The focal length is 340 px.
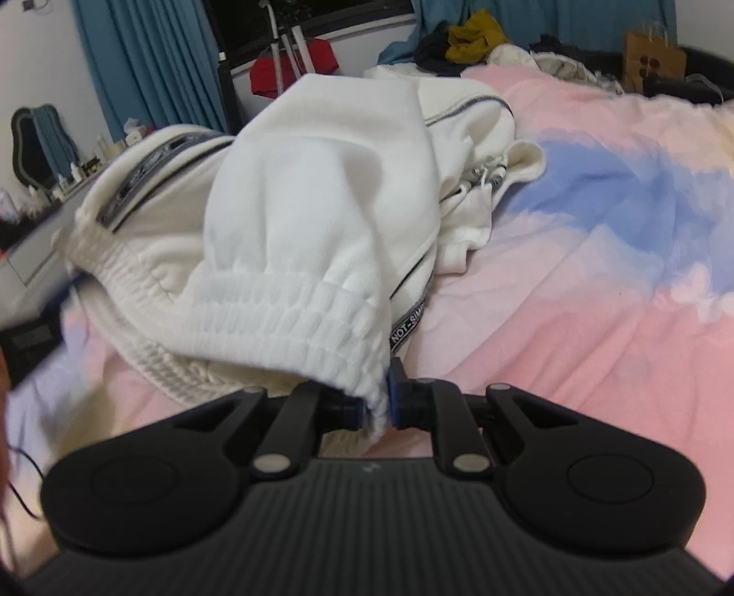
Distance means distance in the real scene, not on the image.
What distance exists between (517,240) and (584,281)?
75 mm

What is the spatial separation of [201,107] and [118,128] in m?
0.691

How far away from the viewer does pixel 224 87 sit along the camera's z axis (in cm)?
104.5

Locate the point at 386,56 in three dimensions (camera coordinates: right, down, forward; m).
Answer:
(0.046, -0.986, 1.203)

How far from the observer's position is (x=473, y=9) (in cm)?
107.4

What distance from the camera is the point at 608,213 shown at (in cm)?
25.7

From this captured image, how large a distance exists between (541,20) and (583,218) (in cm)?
150.7

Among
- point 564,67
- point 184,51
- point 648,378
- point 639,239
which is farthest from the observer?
point 184,51

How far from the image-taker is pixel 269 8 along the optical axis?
3.195 feet

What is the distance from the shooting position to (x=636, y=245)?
219 millimetres

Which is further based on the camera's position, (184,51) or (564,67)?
(184,51)

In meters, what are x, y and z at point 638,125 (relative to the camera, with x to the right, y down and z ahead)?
(0.394, -0.245, 0.353)

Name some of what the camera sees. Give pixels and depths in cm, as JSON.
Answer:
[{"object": "red garment", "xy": [264, 75], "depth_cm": 125.7}]

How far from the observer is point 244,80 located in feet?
4.886

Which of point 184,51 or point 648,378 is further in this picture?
point 184,51

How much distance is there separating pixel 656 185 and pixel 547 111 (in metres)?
0.179

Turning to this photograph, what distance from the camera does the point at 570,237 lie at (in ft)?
0.831

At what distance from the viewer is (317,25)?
1323mm
